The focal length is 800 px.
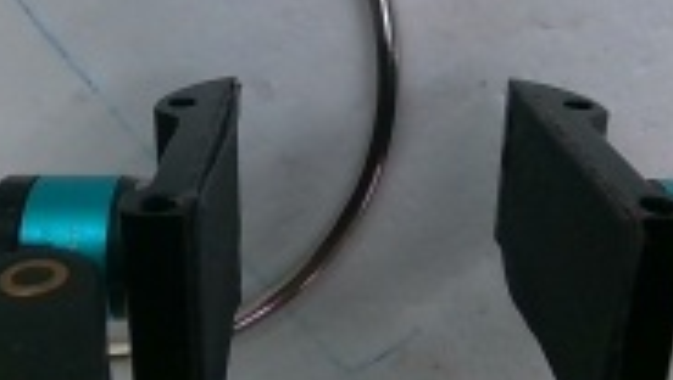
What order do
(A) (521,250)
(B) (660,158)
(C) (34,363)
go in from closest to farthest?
1. (C) (34,363)
2. (A) (521,250)
3. (B) (660,158)

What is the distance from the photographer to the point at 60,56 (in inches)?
4.40

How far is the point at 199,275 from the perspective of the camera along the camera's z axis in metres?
0.072

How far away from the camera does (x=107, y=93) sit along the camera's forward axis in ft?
0.371

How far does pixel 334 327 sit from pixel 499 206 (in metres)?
0.031

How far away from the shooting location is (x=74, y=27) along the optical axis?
0.110 m

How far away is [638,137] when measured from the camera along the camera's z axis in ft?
0.362

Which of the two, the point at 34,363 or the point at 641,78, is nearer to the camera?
the point at 34,363

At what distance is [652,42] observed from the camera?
0.106 metres

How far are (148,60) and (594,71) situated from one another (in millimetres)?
62

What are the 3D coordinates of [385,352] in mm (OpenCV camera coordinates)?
(7, 24, 123)

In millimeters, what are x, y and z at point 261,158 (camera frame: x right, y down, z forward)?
(-11, -5, 115)

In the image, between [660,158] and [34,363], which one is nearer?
[34,363]

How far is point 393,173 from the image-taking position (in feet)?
0.375

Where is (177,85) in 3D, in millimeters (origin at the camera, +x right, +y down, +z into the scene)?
(-23, -15, 112)

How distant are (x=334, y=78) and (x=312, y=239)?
0.080 ft

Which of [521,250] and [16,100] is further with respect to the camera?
[16,100]

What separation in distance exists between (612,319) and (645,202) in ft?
0.035

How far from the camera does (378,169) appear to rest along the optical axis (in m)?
0.113

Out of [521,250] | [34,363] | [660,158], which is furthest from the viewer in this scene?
[660,158]

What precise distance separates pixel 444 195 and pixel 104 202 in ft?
0.174

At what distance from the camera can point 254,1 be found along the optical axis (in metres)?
0.108

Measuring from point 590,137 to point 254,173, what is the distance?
0.168ft
